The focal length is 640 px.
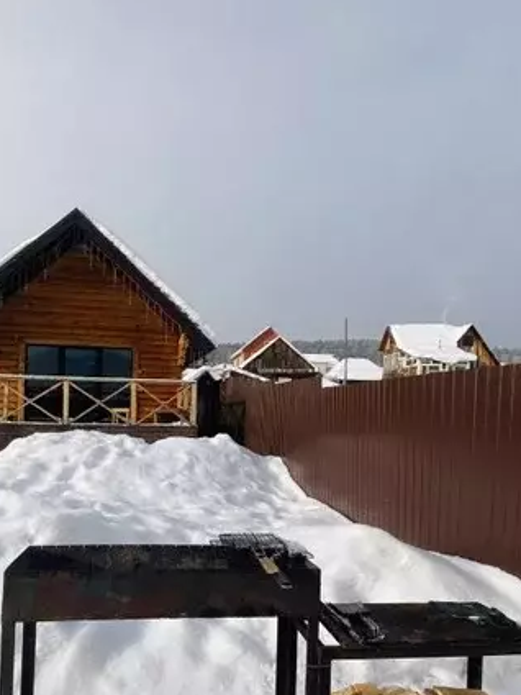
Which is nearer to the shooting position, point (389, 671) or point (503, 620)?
point (503, 620)

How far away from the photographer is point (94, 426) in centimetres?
1275

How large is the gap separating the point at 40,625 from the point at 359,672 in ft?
6.42

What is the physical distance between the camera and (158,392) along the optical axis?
15.0m

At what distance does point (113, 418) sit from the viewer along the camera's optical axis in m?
14.0

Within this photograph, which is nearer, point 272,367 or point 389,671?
point 389,671

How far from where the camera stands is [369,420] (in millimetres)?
7458

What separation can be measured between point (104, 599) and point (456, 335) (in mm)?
49304

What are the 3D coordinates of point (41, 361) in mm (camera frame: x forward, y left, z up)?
(14826, 5178, -343)

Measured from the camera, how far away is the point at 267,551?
102 inches

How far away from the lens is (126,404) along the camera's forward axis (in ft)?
49.3

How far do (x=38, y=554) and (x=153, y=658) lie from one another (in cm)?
159

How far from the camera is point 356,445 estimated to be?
781 centimetres

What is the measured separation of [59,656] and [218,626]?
3.19 feet

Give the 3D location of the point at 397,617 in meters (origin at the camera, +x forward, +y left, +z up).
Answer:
(2.61, -0.56, -1.12)

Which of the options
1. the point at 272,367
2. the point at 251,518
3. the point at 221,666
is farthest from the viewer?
the point at 272,367

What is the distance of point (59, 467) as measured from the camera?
8883 mm

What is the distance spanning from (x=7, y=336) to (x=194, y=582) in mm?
13628

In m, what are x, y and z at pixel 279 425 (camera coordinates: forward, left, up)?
(11.45, -0.32, -1.41)

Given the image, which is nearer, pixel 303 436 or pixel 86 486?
pixel 86 486

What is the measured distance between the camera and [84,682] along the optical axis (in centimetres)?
332

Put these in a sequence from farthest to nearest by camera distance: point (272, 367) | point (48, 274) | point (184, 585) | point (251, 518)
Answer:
point (272, 367), point (48, 274), point (251, 518), point (184, 585)

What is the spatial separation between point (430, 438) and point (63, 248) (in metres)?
11.1
